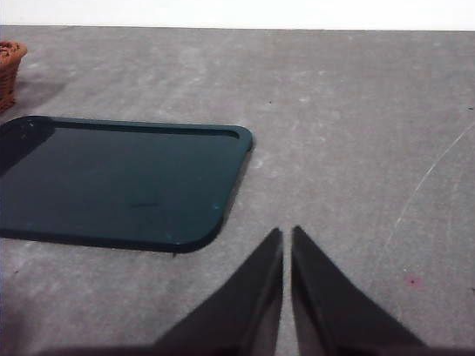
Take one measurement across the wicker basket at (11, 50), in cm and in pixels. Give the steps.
True size ≈ 7.5 cm
Opposite edges: (13, 41), (13, 104)
Size in the image = 104 − 41 = 63 px
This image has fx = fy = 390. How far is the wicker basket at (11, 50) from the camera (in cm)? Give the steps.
Distance from the camera = focal length × true size / size in the image = 390 × 7.5 / 63 = 46.4 cm
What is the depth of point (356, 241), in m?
0.277
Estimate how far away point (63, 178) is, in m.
0.344
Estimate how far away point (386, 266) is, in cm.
25.8
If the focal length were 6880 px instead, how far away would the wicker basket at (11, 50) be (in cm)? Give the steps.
Distance from the camera = focal length × true size / size in the image = 6880 × 7.5 / 63 = 819.0 cm
